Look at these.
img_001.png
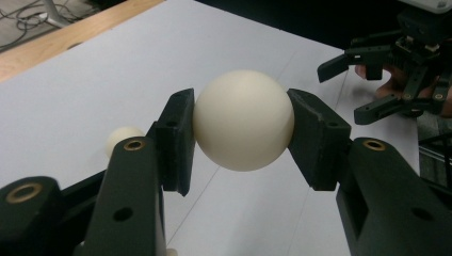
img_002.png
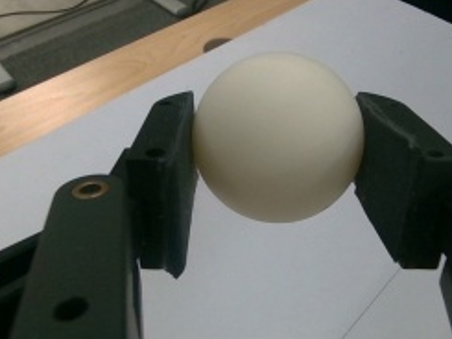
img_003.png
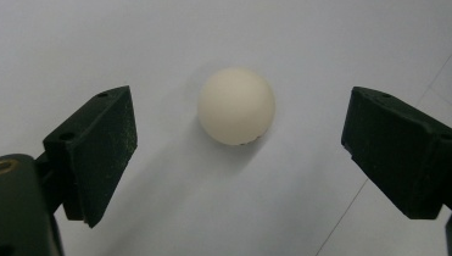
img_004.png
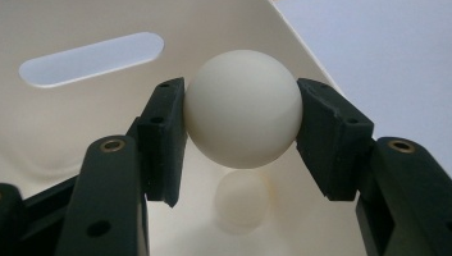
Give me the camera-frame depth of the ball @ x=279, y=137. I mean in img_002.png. Roughly 3.8in.
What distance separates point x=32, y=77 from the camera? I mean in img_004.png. Depth: 10.3in.
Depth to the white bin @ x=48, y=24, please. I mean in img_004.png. Maybe 5.2in.
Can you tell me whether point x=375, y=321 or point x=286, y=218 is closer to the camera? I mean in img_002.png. Point x=286, y=218 is the nearer one.
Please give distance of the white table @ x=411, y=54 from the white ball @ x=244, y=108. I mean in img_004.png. That's roughly 12.6in.
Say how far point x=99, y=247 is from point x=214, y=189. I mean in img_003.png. It comes to 2.4in.
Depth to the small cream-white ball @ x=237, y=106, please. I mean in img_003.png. Looks like 4.8in.
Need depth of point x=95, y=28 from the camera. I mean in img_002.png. Depth: 67.3in.
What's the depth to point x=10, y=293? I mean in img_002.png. It's about 2.8in away.
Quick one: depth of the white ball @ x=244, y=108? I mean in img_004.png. The depth is 3.8in.
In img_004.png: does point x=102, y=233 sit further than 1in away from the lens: Yes.
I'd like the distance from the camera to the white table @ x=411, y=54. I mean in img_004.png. It's roughly 12.8in from the lens.
